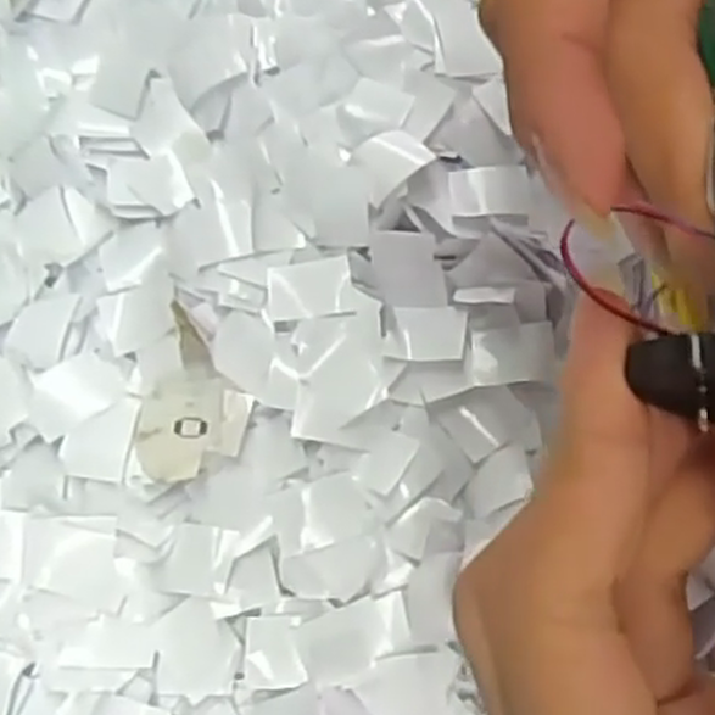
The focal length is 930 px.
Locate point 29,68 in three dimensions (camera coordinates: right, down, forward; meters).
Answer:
(-0.086, -0.077, 0.254)

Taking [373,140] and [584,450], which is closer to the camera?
[584,450]

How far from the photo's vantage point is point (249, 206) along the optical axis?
23.7cm

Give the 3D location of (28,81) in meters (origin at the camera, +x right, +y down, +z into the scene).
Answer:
(-0.086, -0.074, 0.254)

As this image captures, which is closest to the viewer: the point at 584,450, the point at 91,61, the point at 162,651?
the point at 584,450

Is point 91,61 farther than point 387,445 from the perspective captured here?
Yes

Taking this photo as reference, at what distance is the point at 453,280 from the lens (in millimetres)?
226

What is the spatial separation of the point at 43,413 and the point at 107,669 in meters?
0.06

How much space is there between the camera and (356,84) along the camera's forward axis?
0.23 meters

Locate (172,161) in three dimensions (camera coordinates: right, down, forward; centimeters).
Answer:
(-4.6, -5.0, 23.9)

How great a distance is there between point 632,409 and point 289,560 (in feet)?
0.38

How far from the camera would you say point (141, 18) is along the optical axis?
253mm

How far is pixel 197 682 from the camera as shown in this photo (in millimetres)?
219

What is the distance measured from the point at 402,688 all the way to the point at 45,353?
11.6 centimetres

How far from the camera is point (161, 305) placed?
23.5cm

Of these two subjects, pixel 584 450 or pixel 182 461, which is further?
pixel 182 461

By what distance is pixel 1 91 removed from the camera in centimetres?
25.2

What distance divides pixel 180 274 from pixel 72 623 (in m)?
0.08

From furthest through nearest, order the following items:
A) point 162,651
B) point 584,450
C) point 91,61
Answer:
point 91,61 > point 162,651 > point 584,450

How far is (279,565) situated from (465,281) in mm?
78

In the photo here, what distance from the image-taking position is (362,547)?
0.22m

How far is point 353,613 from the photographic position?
0.21 m

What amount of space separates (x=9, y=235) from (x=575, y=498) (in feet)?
0.58
